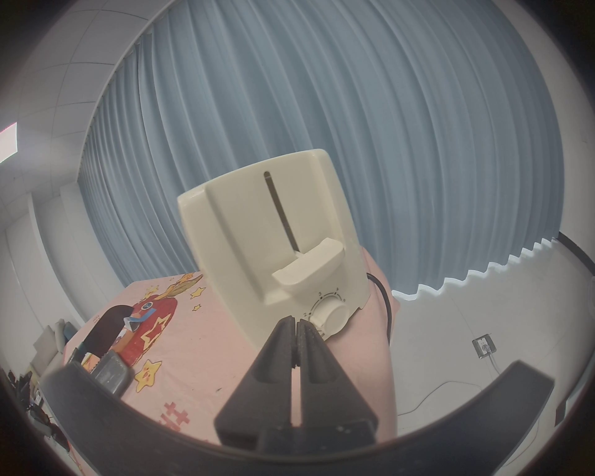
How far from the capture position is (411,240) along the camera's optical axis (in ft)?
2.48

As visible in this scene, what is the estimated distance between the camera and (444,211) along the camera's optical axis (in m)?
0.63

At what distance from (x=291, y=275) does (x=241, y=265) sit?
0.096ft

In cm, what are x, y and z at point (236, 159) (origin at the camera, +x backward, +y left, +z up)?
(-74.0, 30.9, 39.8)

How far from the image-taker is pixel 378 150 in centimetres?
60.2

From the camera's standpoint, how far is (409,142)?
0.55 meters

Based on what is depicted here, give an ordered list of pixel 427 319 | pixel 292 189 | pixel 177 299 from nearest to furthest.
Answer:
pixel 292 189
pixel 177 299
pixel 427 319

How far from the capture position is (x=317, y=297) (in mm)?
113

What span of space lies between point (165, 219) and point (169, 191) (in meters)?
0.27

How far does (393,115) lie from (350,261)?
74.6 cm

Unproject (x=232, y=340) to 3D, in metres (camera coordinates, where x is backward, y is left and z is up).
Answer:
(-0.169, 0.080, -0.126)

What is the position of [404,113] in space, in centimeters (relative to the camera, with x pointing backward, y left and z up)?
(-49.8, -45.9, 52.8)

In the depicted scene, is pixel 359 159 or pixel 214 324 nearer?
pixel 214 324

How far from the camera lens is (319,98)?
1.845 feet

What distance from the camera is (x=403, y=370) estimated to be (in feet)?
1.79

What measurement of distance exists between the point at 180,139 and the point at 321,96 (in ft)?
2.81

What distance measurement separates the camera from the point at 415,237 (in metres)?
0.74

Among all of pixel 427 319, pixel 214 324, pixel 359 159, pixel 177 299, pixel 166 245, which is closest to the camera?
pixel 214 324

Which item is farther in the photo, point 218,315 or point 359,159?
point 359,159

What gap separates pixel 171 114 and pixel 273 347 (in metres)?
1.30

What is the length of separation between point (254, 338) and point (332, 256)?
8.0 centimetres

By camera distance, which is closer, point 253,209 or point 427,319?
point 253,209

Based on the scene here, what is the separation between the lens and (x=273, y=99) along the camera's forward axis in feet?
1.98
